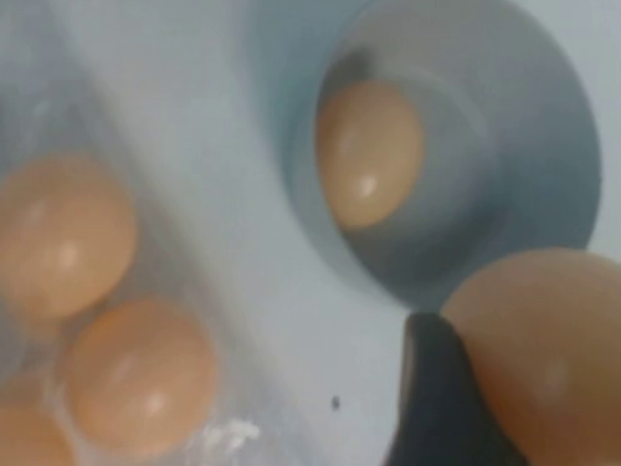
Distance of the spot at (36,282) from the lens?

20.4 cm

distance the spot at (37,18) and the egg at (574,374)

21.9 cm

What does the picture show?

A blurry close-up of brown eggs, with one inside a grey-blue cup, some in what looks like a clear plastic tray, and one at the dark gripper.

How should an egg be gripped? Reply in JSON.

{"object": "egg", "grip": "gentle, around the widest part", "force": "low", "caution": "the shell can crack, so move slowly and don't drop it"}

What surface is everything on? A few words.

A plain, whitish surface

